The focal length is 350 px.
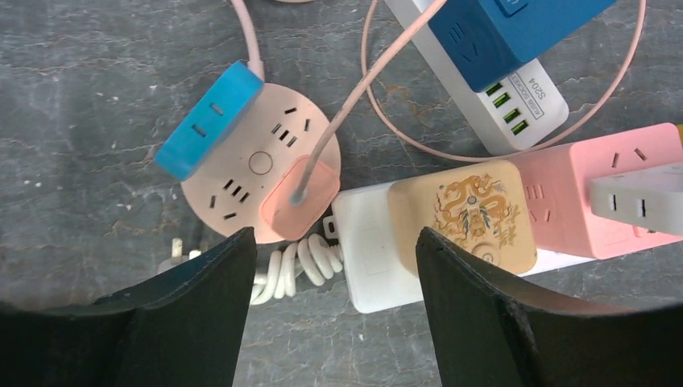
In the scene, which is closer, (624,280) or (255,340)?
(255,340)

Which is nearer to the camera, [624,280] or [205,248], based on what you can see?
[205,248]

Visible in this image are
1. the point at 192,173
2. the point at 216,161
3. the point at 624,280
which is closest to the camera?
the point at 192,173

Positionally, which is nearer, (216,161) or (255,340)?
(216,161)

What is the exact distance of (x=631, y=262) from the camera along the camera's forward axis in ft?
0.874

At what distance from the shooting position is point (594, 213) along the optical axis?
16.3 centimetres

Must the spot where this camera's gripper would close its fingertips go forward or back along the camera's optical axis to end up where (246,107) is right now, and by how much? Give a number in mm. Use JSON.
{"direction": "forward", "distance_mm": 19}

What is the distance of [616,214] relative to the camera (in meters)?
0.150

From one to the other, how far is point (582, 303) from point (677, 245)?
29.0cm

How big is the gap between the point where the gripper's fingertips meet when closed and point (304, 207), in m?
0.031

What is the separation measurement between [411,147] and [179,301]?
20.4 cm

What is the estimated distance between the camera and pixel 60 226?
0.235m

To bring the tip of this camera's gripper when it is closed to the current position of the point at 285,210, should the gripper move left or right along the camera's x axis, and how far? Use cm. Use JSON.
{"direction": "left", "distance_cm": 2.5}

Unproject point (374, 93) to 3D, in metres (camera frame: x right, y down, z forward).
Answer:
(0.025, -0.073, 0.251)

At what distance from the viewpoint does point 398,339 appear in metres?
0.252

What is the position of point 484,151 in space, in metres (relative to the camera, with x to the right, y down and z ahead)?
(0.107, -0.032, 0.258)

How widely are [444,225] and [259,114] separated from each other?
13.0 centimetres

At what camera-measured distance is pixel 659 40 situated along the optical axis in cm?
26.8

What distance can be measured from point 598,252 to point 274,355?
20.7cm

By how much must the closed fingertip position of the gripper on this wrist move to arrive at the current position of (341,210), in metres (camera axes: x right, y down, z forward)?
(0.003, -0.007, 0.069)

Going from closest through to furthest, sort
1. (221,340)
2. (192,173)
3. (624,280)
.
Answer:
(221,340)
(192,173)
(624,280)

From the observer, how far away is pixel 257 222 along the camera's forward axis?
215 mm

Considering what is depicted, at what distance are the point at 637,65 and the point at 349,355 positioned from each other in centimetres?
31.0

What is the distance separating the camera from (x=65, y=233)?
0.235 metres

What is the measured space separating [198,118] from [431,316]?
12.9cm

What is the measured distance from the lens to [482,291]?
0.082 metres

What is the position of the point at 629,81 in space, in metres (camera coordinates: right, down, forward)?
(0.224, -0.087, 0.266)
